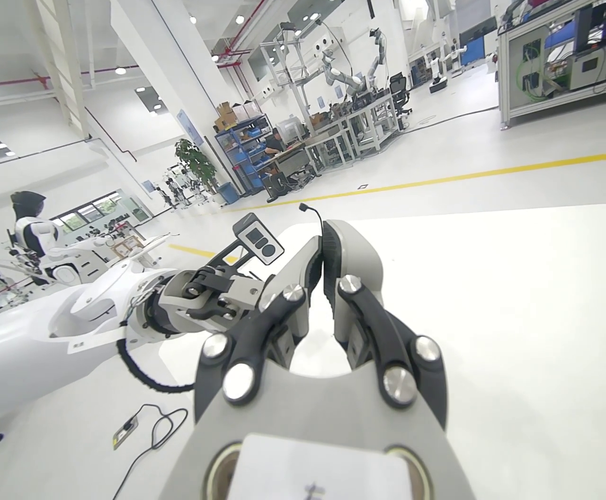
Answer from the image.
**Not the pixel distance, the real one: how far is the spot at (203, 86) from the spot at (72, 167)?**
About 4.29 m apart.

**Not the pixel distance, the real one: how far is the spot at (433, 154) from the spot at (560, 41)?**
About 1.40 m apart.

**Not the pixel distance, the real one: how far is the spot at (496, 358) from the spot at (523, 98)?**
About 3.33 m apart.

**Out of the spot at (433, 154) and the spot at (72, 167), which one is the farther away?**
That's the spot at (72, 167).

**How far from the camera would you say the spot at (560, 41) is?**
Around 2.03 m.

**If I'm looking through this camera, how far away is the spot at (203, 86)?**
4.02 m.

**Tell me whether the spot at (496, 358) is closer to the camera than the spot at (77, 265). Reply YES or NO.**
YES.

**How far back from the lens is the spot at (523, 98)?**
Depth: 2.33 m.

